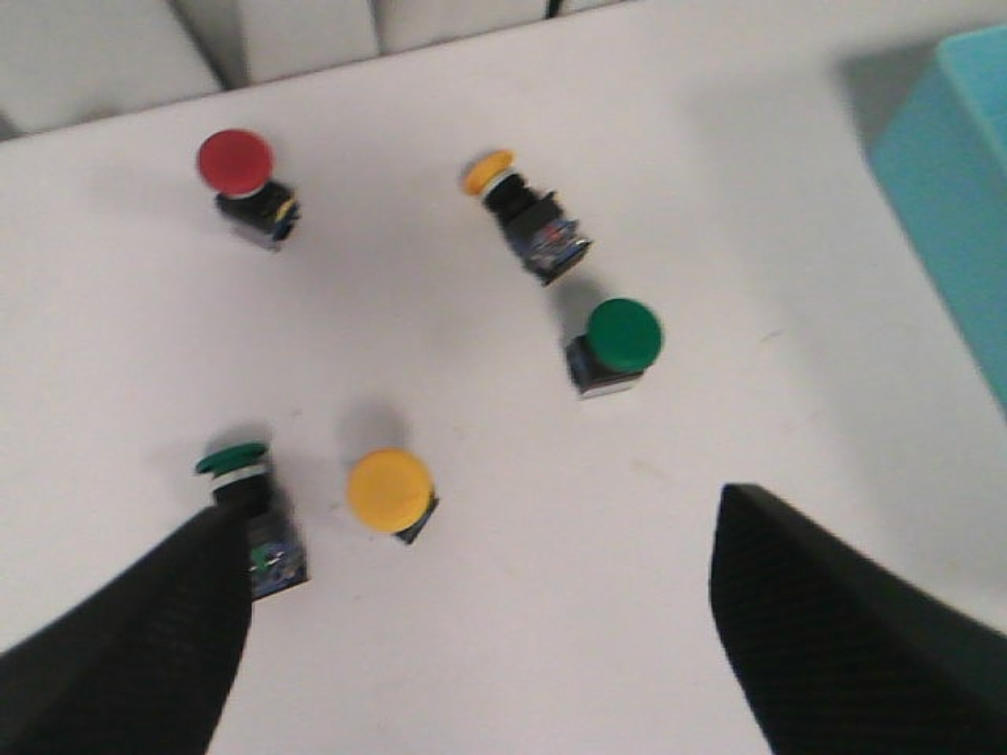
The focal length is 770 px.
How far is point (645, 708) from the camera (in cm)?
39.9
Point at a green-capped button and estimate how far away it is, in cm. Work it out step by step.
Position in the image: (623, 329)
Opposite edges: (587, 335), (661, 335)
Span in pixels = 661 - 587 = 74 px
Physical span ~ 3.7 cm
Distance from the camera = focal length * physical span / span in pixels = 770 * 3.7 / 74 = 38.5 cm
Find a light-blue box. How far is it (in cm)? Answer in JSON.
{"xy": [938, 161], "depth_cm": 43.8}
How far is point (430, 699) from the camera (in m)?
0.395
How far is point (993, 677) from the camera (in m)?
0.065
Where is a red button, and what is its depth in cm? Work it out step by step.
Position in the image: (236, 156)
Opposite edges: (197, 162), (271, 162)
Span in pixels = 271 - 197 = 74 px
Physical span ~ 3.7 cm
Distance from the camera = focal length * physical span / span in pixels = 770 * 3.7 / 74 = 38.5 cm
